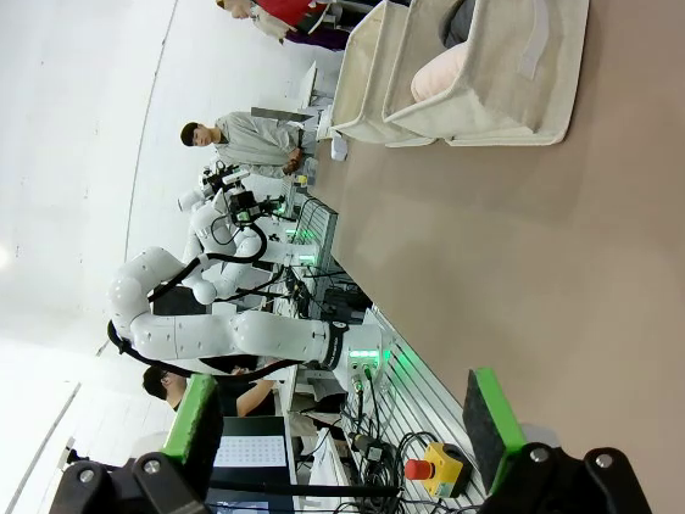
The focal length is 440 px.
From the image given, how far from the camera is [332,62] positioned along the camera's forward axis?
4.829m

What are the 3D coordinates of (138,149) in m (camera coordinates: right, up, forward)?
(-2.317, 1.238, 4.602)

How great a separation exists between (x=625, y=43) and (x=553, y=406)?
347 mm

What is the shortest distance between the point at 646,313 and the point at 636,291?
0.021 metres

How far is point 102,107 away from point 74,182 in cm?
91.3

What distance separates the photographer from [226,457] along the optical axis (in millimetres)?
1253

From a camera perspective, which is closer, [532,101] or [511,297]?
[532,101]

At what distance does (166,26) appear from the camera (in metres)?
4.198

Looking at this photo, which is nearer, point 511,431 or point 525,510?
point 525,510

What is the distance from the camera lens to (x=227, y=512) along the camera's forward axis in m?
1.076

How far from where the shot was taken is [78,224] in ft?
15.146

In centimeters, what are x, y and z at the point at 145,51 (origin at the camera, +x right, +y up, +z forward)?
(-217.5, 228.6, 423.7)

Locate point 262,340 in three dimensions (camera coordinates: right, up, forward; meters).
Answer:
(-0.189, -0.196, 1.026)

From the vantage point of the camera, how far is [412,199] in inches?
30.20

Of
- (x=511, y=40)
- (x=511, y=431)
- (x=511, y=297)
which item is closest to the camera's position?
(x=511, y=431)

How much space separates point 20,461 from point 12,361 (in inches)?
61.19

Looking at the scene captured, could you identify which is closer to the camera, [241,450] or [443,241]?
[443,241]

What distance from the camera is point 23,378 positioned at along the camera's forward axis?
3533 millimetres

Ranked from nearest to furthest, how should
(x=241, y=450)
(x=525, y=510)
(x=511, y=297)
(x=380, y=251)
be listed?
(x=525, y=510)
(x=511, y=297)
(x=380, y=251)
(x=241, y=450)

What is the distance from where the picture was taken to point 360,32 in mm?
823

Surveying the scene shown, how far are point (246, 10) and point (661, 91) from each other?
4182mm

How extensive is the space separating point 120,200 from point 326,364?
4504 mm

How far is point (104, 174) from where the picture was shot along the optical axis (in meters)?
4.571
